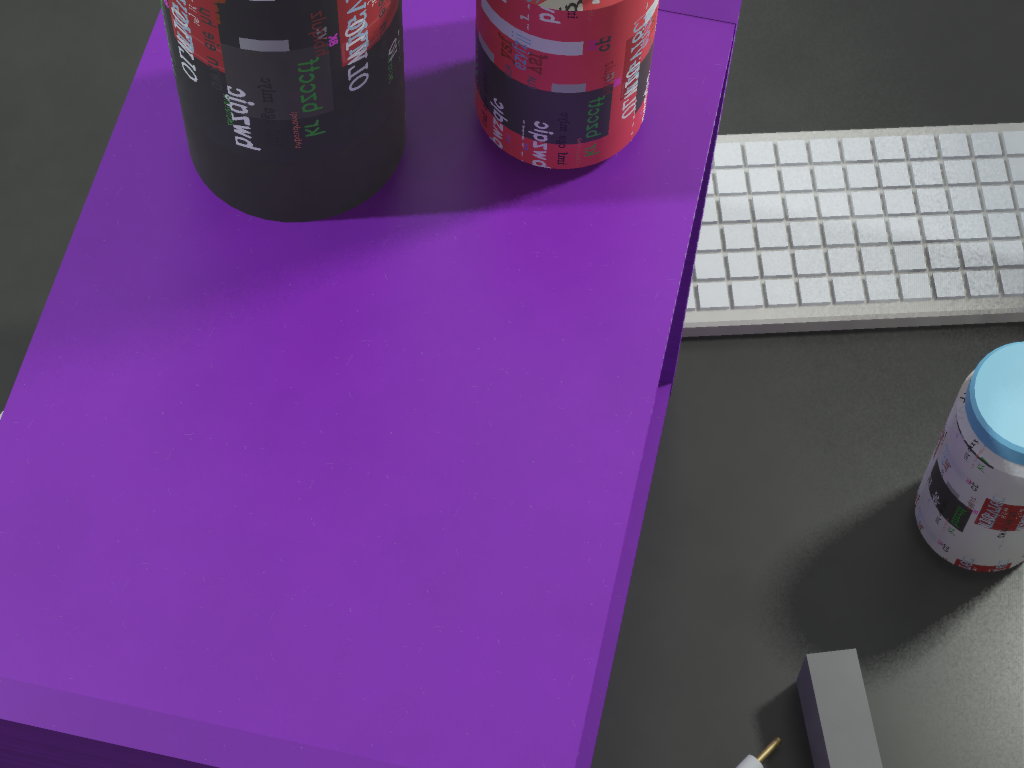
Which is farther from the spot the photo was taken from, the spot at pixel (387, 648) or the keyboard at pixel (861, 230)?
The keyboard at pixel (861, 230) is further away.
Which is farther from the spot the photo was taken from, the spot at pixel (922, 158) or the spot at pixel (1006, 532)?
The spot at pixel (922, 158) is further away.
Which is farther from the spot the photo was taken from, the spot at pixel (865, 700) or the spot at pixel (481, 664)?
The spot at pixel (865, 700) is further away.
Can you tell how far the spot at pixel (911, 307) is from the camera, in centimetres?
About 117.4 cm.
